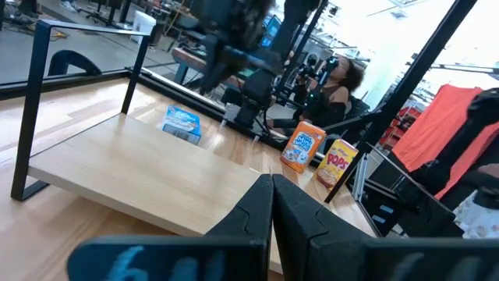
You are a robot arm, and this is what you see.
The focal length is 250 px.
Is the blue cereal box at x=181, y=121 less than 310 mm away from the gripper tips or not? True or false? false
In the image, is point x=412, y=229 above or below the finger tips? below
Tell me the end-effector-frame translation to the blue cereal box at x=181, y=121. left 153 mm, then down 79 mm, then forward 398 mm
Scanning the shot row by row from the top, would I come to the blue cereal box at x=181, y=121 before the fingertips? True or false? true
